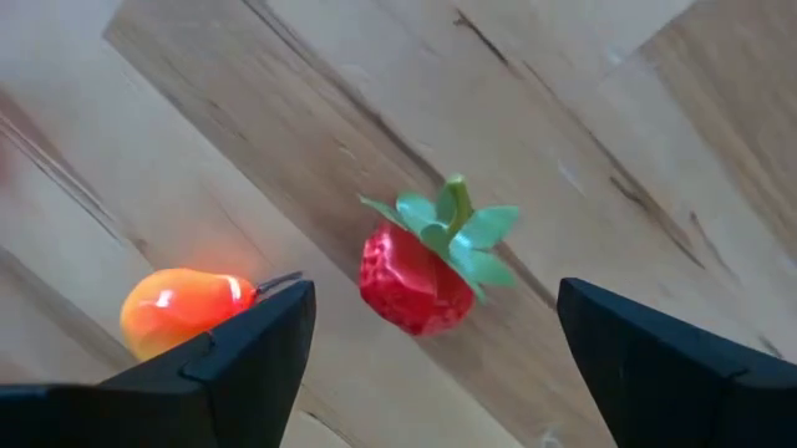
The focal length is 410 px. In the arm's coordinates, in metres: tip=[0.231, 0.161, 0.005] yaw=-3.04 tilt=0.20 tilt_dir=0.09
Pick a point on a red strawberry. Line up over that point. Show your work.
Red strawberry: pixel (422, 270)
Where the gripper would land: (445, 292)
Offset right in the image ≈ -0.005 m
Offset up in the image ≈ 0.012 m
Image right, in the arm's axes = (cos(yaw), sin(yaw)) = (cos(-3.04), sin(-3.04)) = (-0.995, -0.101)
Image up, in the arm's axes = (-sin(yaw), cos(yaw)) = (0.101, -0.995)
Move = offset right × image right + offset up × image up = -0.005 × (-0.995, -0.101) + 0.012 × (0.101, -0.995) = (0.006, -0.011) m
New position = tip + move = (0.231, 0.161) + (0.006, -0.011) = (0.237, 0.150) m
Length of the move = √(0.006² + (-0.011)²) = 0.013 m
Lined up already (within 0.02 m)? 0.013 < 0.02, so yes
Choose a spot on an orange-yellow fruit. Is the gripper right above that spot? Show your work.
Orange-yellow fruit: pixel (178, 309)
Where the gripper would land: (445, 292)
Offset right in the image ≈ -0.072 m
Offset up in the image ≈ -0.006 m
Image right, in the arm's axes = (cos(yaw), sin(yaw)) = (cos(-3.04), sin(-3.04)) = (-0.995, -0.101)
Image up, in the arm's axes = (-sin(yaw), cos(yaw)) = (0.101, -0.995)
Move = offset right × image right + offset up × image up = -0.072 × (-0.995, -0.101) + (-0.006) × (0.101, -0.995) = (0.071, 0.013) m
New position = tip + move = (0.231, 0.161) + (0.071, 0.013) = (0.302, 0.174) m
Length of the move = √(0.071² + 0.013²) = 0.072 m
Lined up (within 0.02 m)? 0.072 ≥ 0.02, so no
